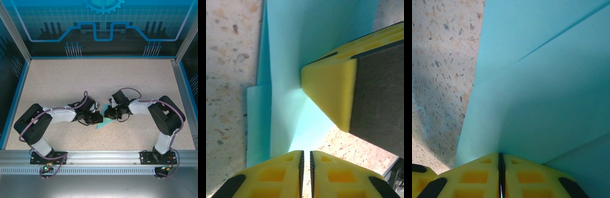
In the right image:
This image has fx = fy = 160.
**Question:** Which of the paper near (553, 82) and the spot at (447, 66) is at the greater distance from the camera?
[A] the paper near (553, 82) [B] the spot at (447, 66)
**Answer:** [B]

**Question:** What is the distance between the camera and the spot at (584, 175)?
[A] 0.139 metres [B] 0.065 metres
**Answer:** [B]

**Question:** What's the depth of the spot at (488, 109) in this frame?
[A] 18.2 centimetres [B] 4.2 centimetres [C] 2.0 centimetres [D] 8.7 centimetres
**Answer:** [D]

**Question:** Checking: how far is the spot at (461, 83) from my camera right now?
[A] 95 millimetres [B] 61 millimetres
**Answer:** [A]

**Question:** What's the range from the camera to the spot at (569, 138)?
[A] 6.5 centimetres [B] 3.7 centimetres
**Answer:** [A]

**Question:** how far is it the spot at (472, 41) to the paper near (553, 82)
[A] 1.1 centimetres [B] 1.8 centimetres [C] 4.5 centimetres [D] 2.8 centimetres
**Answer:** [C]

